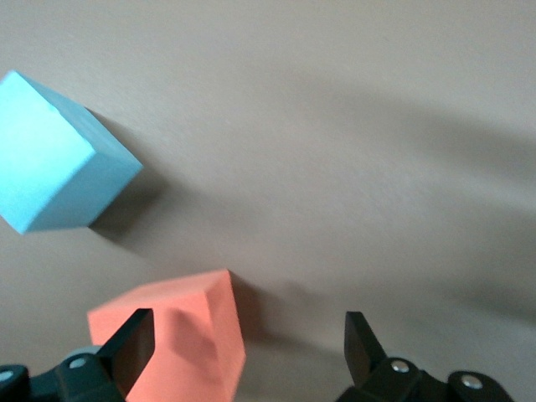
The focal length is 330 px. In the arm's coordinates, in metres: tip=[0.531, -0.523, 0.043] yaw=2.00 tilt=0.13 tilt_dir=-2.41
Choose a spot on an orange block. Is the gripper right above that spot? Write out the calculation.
Orange block: pixel (196, 364)
Where the gripper would land: (258, 301)
Gap right in the image ≈ -0.025 m
Gap up in the image ≈ -0.014 m
Image right, in the arm's axes = (cos(yaw), sin(yaw)) = (cos(2.00), sin(2.00)) = (-0.416, 0.909)
Image up, in the arm's axes = (-sin(yaw), cos(yaw)) = (-0.909, -0.416)
Move = gap right · image right + gap up · image up = -0.025 · (-0.416, 0.909) + (-0.014) · (-0.909, -0.416) = (0.023, -0.017) m
Target = tip + move = (0.531, -0.523) + (0.023, -0.017) = (0.554, -0.540) m
Distance to move = √(0.023² + (-0.017)²) = 0.029 m
Lined up (within 0.02 m)? 0.029 ≥ 0.02, so no
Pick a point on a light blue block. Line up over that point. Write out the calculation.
Light blue block: pixel (65, 167)
Where the gripper would land: (258, 301)
Gap right in the image ≈ -0.091 m
Gap up in the image ≈ 0.082 m
Image right, in the arm's axes = (cos(yaw), sin(yaw)) = (cos(2.00), sin(2.00)) = (-0.416, 0.909)
Image up, in the arm's axes = (-sin(yaw), cos(yaw)) = (-0.909, -0.416)
Move = gap right · image right + gap up · image up = -0.091 · (-0.416, 0.909) + 0.082 · (-0.909, -0.416) = (-0.037, -0.117) m
Target = tip + move = (0.531, -0.523) + (-0.037, -0.117) = (0.494, -0.640) m
Distance to move = √((-0.037)² + (-0.117)²) = 0.123 m
Lined up before the move (within 0.02 m)? 0.123 ≥ 0.02, so no
